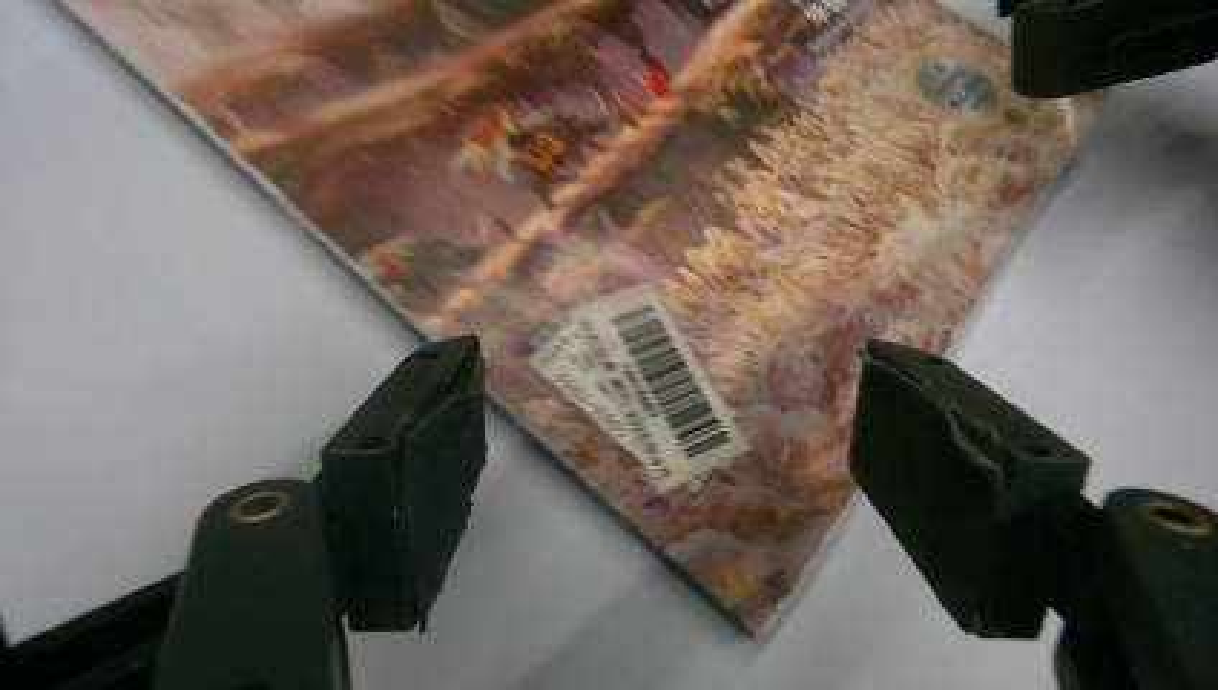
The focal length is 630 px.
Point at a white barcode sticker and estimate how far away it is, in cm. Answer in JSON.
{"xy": [616, 357], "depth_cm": 13.1}
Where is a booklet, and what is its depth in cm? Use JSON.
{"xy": [682, 194], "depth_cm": 15.1}
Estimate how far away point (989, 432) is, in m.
0.066
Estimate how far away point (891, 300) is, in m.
0.145
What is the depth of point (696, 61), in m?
0.174
